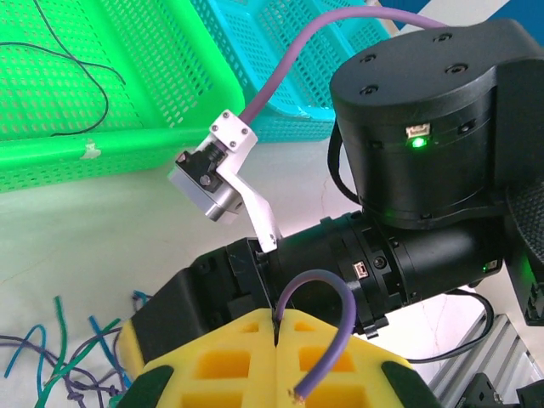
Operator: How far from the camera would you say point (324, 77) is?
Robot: Roughly 52.9 cm
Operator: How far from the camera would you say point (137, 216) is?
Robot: Roughly 28.8 cm
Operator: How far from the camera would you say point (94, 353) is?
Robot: Roughly 22.2 cm
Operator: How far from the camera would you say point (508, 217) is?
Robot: Roughly 12.8 cm
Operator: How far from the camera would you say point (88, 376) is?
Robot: Roughly 21.4 cm
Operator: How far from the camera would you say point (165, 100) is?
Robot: Roughly 33.4 cm
